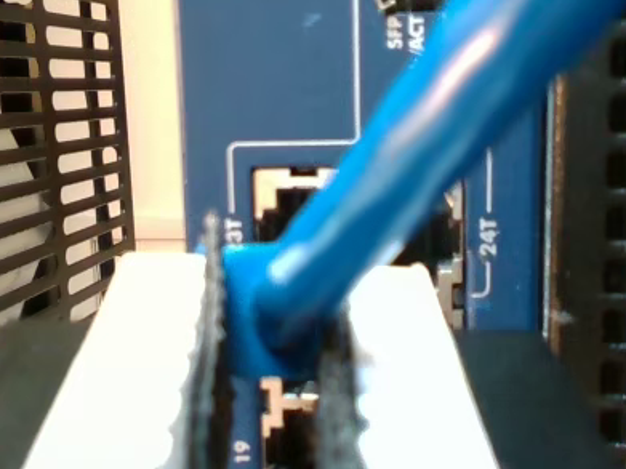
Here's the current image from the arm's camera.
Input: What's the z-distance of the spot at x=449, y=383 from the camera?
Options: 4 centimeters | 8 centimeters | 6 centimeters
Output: 8 centimeters
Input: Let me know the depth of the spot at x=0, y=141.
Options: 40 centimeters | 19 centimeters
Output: 40 centimeters
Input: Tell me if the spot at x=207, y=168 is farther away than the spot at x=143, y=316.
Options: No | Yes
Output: Yes
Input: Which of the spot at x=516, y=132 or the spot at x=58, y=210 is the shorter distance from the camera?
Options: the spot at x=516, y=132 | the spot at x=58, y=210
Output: the spot at x=516, y=132
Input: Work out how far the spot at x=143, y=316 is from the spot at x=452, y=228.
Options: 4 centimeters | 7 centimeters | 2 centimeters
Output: 4 centimeters
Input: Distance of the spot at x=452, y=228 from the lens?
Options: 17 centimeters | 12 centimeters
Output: 12 centimeters
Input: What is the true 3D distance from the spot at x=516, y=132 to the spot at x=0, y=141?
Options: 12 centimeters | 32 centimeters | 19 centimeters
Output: 32 centimeters
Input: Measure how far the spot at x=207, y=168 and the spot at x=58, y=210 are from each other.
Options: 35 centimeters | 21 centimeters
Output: 35 centimeters
